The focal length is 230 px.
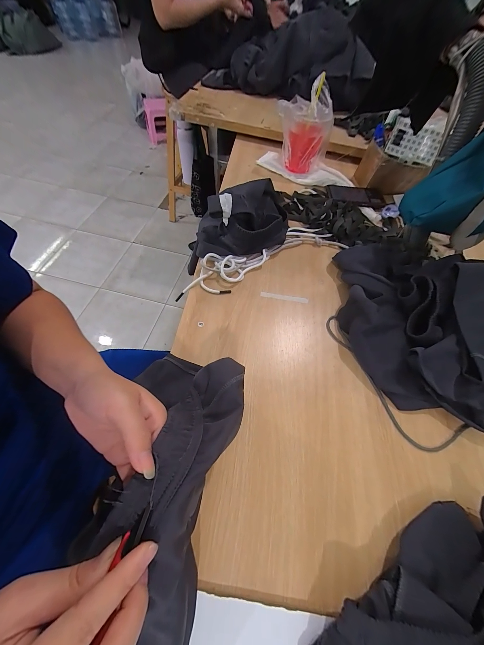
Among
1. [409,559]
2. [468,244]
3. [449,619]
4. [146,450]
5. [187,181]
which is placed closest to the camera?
[146,450]

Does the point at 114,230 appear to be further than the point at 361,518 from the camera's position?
Yes

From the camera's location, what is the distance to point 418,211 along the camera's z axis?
1.323ft

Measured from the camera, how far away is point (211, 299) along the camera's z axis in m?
0.47

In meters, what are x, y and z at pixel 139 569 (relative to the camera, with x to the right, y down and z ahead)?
(-0.065, 0.157, 0.148)

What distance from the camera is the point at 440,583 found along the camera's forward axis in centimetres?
25.5

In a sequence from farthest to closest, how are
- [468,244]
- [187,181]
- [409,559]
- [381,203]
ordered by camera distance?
1. [187,181]
2. [381,203]
3. [468,244]
4. [409,559]

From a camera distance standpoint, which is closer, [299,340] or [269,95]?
[299,340]

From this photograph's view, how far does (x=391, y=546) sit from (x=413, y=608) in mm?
58

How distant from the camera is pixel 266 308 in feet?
1.53

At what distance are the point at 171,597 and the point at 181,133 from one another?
1337 mm

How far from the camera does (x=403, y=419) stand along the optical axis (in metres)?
0.37

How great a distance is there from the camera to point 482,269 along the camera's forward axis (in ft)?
1.27

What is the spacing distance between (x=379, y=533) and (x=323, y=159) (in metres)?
0.91

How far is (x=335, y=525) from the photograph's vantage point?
0.30 m

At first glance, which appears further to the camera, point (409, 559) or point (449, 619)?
point (409, 559)

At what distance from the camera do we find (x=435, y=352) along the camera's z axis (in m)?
0.36

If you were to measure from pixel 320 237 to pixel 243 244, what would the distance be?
21.4 cm

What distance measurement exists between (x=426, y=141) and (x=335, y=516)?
837mm

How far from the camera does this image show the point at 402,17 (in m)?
0.40

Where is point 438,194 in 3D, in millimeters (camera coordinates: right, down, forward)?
(322, -211, 383)

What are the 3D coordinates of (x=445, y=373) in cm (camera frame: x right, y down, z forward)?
(31.5, 8.0, 36.0)

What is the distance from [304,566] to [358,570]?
0.07 meters
